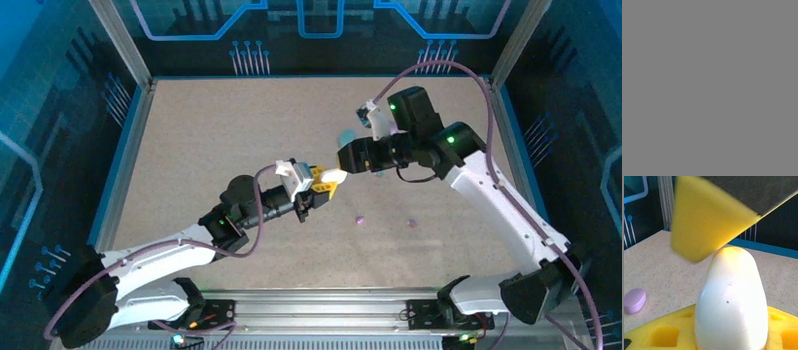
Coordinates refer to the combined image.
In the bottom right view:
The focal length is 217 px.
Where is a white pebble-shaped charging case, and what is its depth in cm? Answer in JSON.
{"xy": [731, 309], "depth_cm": 5.8}
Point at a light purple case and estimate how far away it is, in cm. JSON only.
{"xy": [634, 300], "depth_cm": 45.3}
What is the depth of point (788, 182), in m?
0.079
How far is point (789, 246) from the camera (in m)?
0.714
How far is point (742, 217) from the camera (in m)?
0.078
